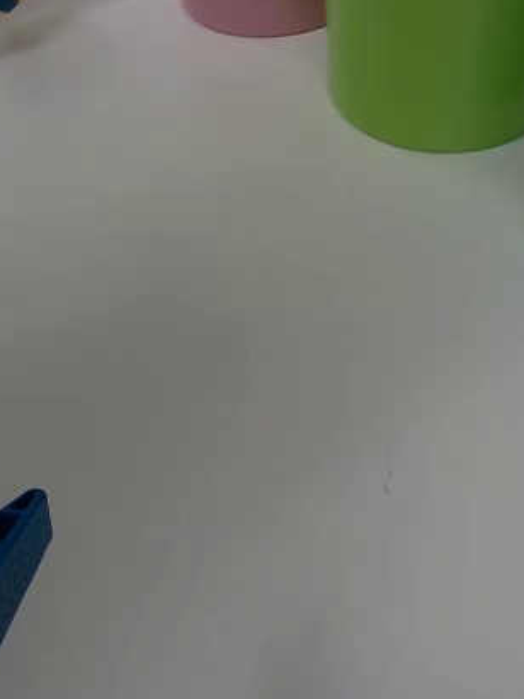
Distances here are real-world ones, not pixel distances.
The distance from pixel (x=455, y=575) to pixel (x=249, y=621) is 8.2 cm.
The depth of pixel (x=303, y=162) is 41.4 cm.
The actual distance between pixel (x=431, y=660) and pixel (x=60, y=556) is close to 15.2 cm.
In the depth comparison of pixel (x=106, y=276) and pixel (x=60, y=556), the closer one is pixel (x=60, y=556).
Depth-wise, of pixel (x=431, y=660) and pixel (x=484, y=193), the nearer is pixel (x=431, y=660).
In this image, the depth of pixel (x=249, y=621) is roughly 26.2 cm.
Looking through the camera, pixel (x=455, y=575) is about 26.5 cm away.
